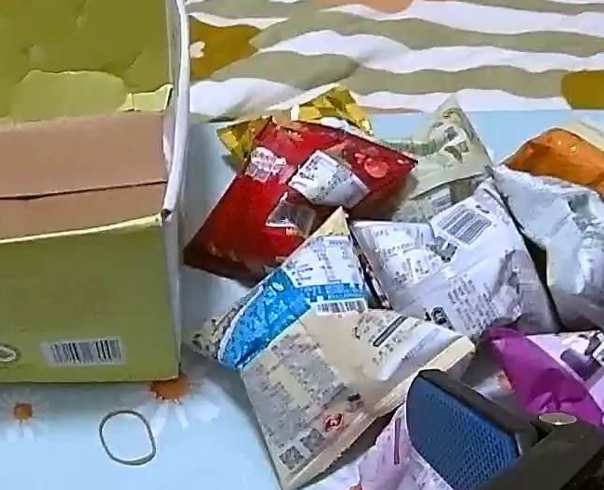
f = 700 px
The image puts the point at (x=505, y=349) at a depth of 348 mm.
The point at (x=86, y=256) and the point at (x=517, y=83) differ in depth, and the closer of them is the point at (x=86, y=256).
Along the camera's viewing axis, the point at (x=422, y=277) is 380 mm out.
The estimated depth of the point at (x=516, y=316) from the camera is 380 mm.
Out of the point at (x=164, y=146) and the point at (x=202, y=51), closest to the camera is the point at (x=164, y=146).
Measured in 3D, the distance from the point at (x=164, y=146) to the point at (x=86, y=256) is 243 mm.
